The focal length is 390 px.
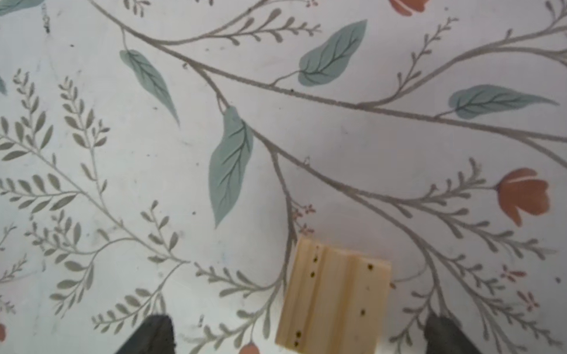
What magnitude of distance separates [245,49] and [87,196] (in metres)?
0.083

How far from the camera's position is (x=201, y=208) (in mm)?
150

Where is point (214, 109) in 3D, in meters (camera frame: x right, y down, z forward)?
(-0.026, -0.025, 0.150)

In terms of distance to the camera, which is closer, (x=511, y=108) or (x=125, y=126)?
(x=511, y=108)

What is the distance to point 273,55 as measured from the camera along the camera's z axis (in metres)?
0.145

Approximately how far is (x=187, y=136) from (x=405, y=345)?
0.331 ft

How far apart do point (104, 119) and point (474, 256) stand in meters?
0.146

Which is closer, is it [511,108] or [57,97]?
[511,108]

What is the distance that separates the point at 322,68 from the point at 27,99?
13.1cm

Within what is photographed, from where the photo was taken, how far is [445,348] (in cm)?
8.7

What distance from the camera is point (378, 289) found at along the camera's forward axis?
0.389 feet

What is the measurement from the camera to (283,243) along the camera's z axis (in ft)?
0.463

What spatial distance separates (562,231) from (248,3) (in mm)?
130

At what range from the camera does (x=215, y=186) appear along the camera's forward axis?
0.148 metres

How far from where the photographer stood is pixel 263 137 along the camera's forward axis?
14.5 centimetres

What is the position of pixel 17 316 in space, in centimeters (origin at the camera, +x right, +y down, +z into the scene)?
(-10.3, 4.9, 16.7)

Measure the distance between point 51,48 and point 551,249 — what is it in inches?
8.06

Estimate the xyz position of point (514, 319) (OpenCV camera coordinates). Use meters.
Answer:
(0.070, 0.039, 0.122)

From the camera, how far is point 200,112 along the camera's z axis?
15.2 centimetres

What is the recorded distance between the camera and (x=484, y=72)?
4.96 inches
